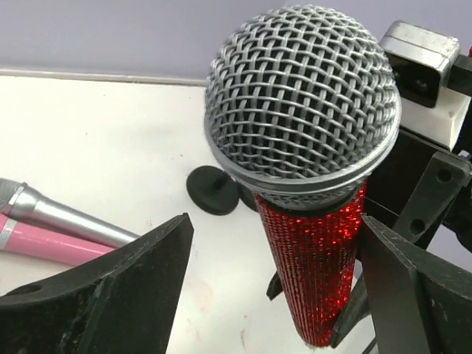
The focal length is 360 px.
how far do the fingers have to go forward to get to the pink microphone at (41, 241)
The remaining forward travel before the fingers are even with the pink microphone at (41, 241) is 13.7 centimetres.

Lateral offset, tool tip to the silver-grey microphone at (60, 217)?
The left-right offset of the silver-grey microphone at (60, 217) with respect to the end effector is 29.3 centimetres to the left.

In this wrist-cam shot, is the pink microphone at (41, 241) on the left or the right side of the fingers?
The side of the gripper that the pink microphone at (41, 241) is on is the left.

